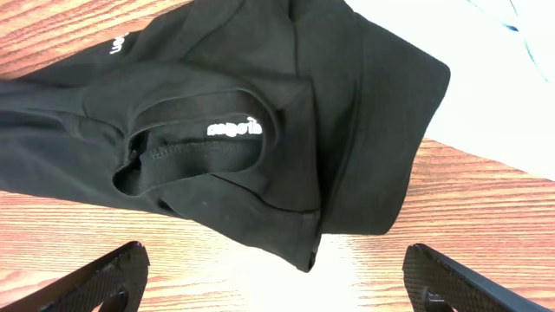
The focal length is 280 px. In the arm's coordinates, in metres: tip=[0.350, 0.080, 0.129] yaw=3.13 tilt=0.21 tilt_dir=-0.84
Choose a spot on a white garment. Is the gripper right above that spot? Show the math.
White garment: at (494, 118)
Spot straight below the gripper: (299, 157)
Error right in the picture ≈ 0.134 m
Error up in the picture ≈ 0.032 m
Picture right, in the arm's axes = (cos(yaw), sin(yaw)) = (cos(3.13), sin(3.13)) = (-1.000, 0.012)
Picture up, in the arm's axes = (-sin(yaw), cos(yaw)) = (-0.012, -1.000)
Move = error right * picture right + error up * picture up = 0.134 * (-1.000, 0.012) + 0.032 * (-0.012, -1.000) = (-0.134, -0.030) m
Target = tip + move = (0.350, 0.080) + (-0.134, -0.030) = (0.216, 0.050) m
Length of the move = sqrt((-0.134)^2 + (-0.030)^2) = 0.137 m
Lined up (within 0.02 m)? 0.137 >= 0.02, so no
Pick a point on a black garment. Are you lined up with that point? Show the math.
Black garment: at (120, 118)
Spot straight below the gripper: (299, 157)
Error right in the picture ≈ -0.146 m
Error up in the picture ≈ 0.026 m
Picture right, in the arm's axes = (cos(yaw), sin(yaw)) = (cos(3.13), sin(3.13)) = (-1.000, 0.012)
Picture up, in the arm's axes = (-sin(yaw), cos(yaw)) = (-0.012, -1.000)
Move = error right * picture right + error up * picture up = -0.146 * (-1.000, 0.012) + 0.026 * (-0.012, -1.000) = (0.146, -0.028) m
Target = tip + move = (0.350, 0.080) + (0.146, -0.028) = (0.496, 0.052) m
Length of the move = sqrt(0.146^2 + (-0.028)^2) = 0.149 m
Lined up (within 0.02 m)? 0.149 >= 0.02, so no
